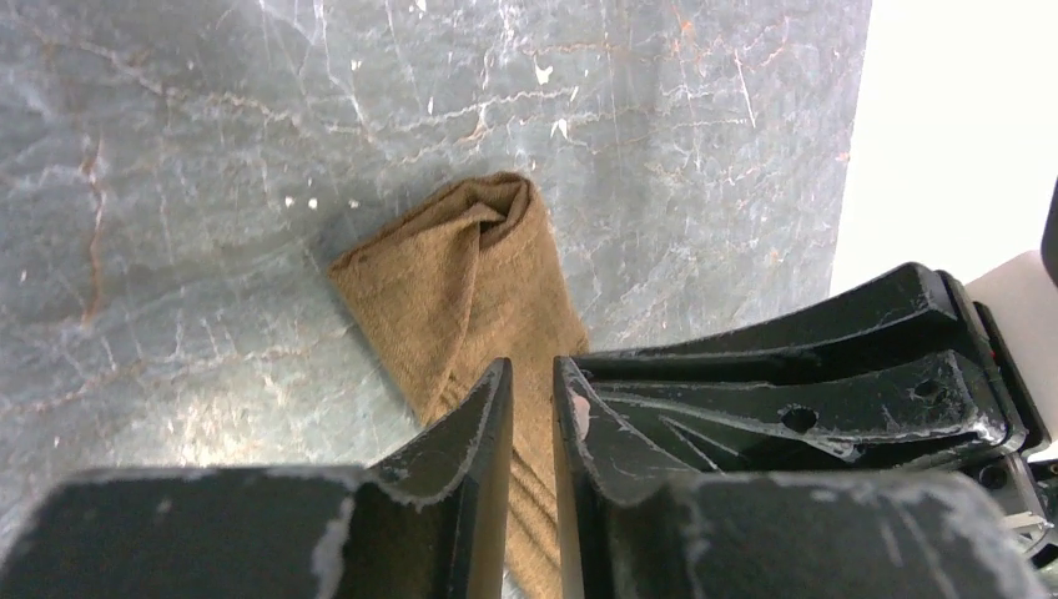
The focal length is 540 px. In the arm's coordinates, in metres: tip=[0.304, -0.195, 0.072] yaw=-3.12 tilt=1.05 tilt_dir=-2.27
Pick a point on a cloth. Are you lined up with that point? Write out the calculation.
Cloth: at (449, 283)
Going straight down, the gripper lands at: (426, 342)
Error right in the image ≈ 0.007 m
Error up in the image ≈ 0.019 m
Image right, in the arm's axes = (cos(yaw), sin(yaw)) = (cos(-3.12), sin(-3.12)) = (-1.000, -0.022)
Image up, in the arm's axes = (-sin(yaw), cos(yaw)) = (0.022, -1.000)
Move = error right × image right + error up × image up = 0.007 × (-1.000, -0.022) + 0.019 × (0.022, -1.000) = (-0.007, -0.019) m
Goal = tip + move = (0.304, -0.195) + (-0.007, -0.019) = (0.297, -0.214) m
Length of the move = √((-0.007)² + (-0.019)²) = 0.02025 m
Lined up (within 0.02 m)? 0.02025 ≥ 0.02, so no
